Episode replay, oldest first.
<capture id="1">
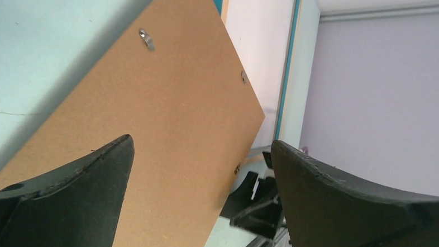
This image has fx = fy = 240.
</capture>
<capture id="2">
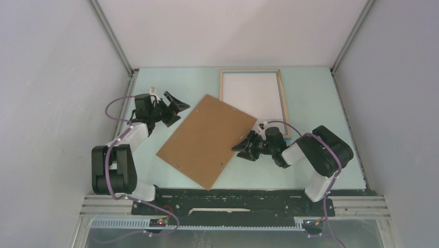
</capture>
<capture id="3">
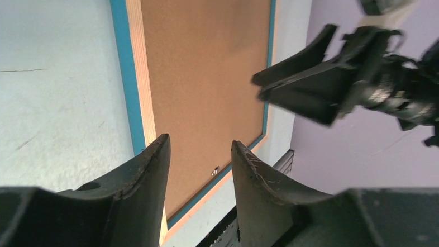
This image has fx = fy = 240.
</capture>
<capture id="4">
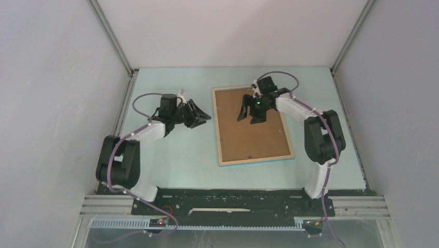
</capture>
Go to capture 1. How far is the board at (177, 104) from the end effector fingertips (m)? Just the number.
0.144
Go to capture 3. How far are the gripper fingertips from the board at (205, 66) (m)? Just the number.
0.178
